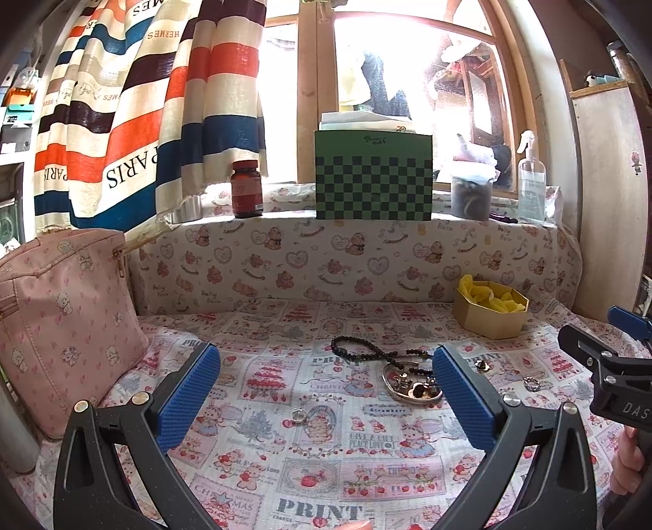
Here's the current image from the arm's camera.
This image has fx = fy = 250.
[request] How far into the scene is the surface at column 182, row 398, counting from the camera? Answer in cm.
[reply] Somewhere near 7.0 centimetres.
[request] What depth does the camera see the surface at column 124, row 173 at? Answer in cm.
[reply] 31.9 centimetres, roughly.
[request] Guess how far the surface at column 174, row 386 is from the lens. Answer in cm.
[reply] 7.0 centimetres from the camera.
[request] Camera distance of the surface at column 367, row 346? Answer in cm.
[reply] Around 29.0 centimetres.
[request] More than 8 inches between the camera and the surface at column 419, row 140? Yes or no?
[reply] yes
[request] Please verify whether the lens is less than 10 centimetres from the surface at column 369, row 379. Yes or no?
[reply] no
